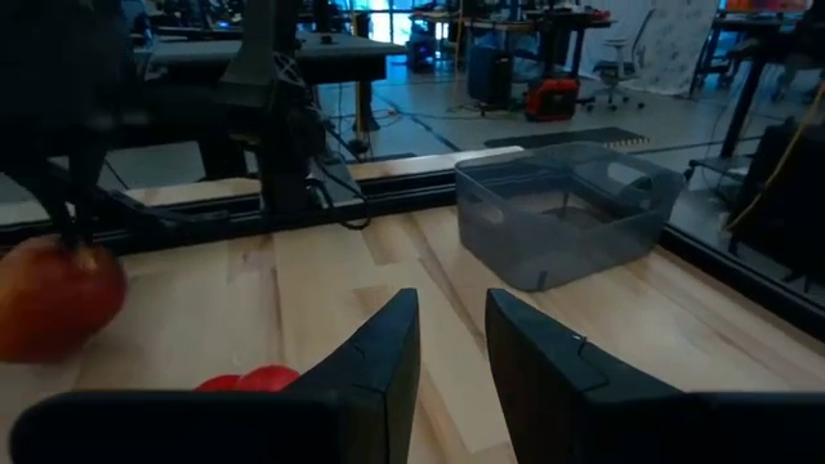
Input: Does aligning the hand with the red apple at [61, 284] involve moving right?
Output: no
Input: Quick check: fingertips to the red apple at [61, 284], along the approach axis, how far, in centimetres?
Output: 13.3
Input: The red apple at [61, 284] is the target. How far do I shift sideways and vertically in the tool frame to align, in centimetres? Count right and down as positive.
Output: -23.1, 6.3
